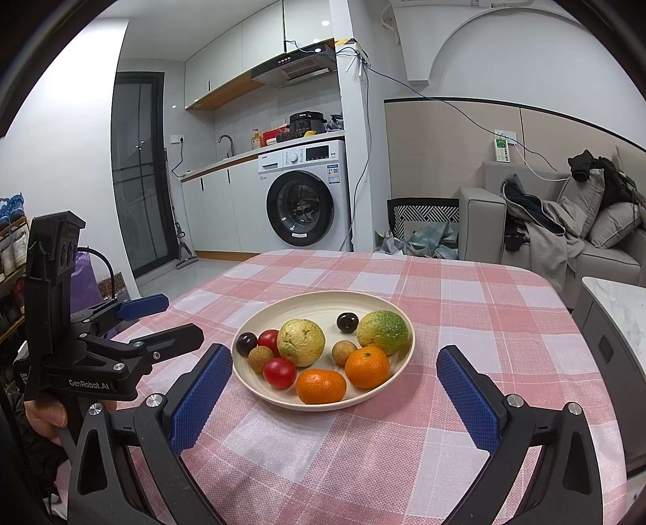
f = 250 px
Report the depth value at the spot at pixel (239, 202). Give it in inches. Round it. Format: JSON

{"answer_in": 71}

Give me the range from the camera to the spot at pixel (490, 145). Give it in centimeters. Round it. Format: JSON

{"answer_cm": 129}

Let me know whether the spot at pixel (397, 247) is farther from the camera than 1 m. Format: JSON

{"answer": true}

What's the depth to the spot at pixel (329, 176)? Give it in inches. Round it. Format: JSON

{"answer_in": 52}

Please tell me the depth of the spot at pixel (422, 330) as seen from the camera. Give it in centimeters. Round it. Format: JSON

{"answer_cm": 29}

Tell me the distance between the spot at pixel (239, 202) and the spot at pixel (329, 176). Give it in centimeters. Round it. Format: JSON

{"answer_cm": 87}

